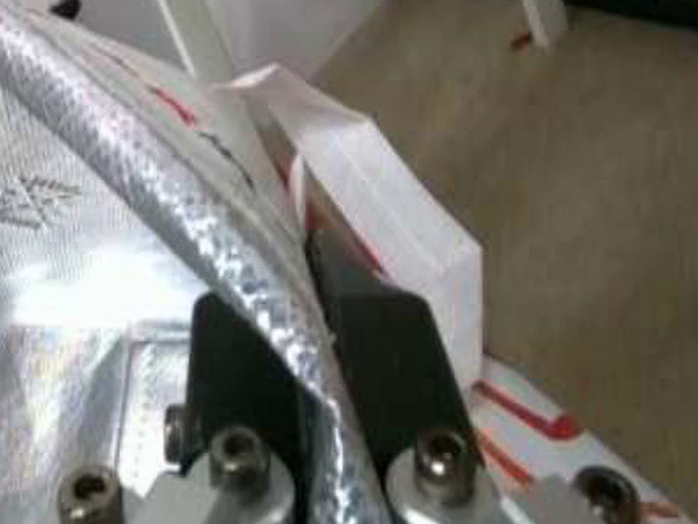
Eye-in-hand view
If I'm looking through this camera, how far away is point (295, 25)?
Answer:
1.507 metres
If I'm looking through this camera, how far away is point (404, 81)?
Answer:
1.395 metres
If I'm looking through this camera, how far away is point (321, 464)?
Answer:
0.100 metres
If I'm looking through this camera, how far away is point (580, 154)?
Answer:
1.093 metres
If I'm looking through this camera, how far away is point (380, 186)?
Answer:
0.224 metres
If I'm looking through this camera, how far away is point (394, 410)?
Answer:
0.110 metres
